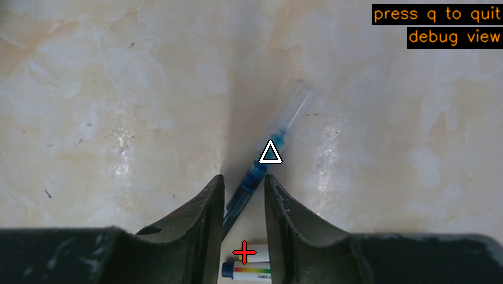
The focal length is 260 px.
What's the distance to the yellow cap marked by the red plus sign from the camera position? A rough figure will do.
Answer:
~0.15 metres
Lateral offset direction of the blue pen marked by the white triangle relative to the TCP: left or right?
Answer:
Right
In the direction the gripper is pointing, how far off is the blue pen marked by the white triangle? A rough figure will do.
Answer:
~0.01 metres
